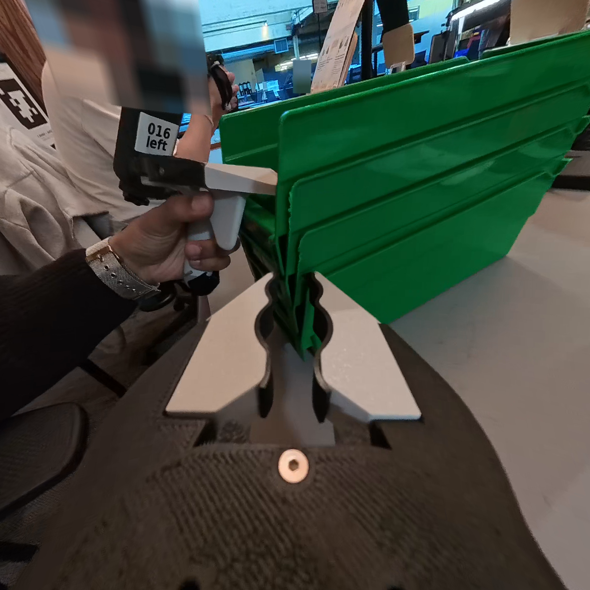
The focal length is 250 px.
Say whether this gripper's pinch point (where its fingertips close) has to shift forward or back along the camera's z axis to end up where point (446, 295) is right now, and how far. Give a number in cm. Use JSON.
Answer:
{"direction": "forward", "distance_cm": 11.1}

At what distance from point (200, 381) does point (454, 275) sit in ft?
0.871

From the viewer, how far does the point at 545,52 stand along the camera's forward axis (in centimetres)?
14.0

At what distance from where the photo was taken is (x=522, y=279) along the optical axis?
262 millimetres

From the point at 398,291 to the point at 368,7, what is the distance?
1.512m

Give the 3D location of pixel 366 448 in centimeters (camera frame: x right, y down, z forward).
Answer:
(1.5, 3.3, 5.3)

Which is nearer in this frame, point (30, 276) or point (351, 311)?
point (351, 311)

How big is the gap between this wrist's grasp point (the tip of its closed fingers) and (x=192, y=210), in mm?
98

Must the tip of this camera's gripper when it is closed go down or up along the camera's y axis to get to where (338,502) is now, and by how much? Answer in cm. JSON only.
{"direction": "down", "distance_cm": 5.2}

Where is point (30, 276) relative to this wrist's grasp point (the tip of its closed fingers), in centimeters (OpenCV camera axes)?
(-23.0, -0.2, 6.2)

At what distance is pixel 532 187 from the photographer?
0.219 metres

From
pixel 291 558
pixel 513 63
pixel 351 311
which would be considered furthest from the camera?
pixel 513 63

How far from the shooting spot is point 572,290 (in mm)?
240

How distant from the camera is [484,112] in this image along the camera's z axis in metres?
0.146

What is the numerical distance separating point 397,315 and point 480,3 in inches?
86.59

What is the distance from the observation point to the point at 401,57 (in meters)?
2.025

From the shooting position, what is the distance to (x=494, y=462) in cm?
5.4

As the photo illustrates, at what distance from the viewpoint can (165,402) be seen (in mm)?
66

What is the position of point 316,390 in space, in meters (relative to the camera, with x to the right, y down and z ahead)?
(0.017, 0.077, 0.199)

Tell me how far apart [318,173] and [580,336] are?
25.6 centimetres

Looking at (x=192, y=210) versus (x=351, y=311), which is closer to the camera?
(x=351, y=311)

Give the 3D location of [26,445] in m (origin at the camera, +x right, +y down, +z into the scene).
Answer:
(-0.206, 0.115, 0.189)

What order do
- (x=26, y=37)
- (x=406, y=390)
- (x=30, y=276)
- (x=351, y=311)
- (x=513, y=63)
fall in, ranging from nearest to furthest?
(x=406, y=390), (x=351, y=311), (x=513, y=63), (x=30, y=276), (x=26, y=37)

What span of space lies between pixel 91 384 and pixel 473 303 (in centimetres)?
156.0

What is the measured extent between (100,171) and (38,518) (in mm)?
1129

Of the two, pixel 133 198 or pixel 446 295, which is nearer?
pixel 133 198

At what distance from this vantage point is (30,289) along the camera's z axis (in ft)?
0.687
